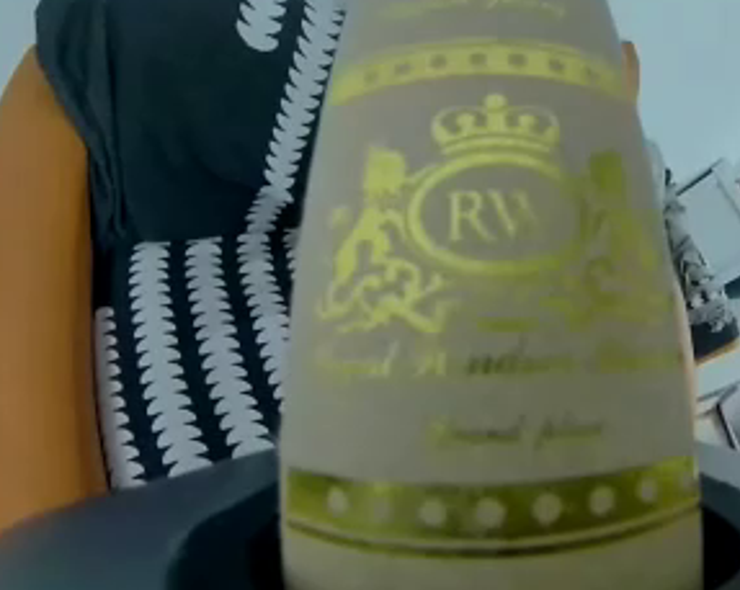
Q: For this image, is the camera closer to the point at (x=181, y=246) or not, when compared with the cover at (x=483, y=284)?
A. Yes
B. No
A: B
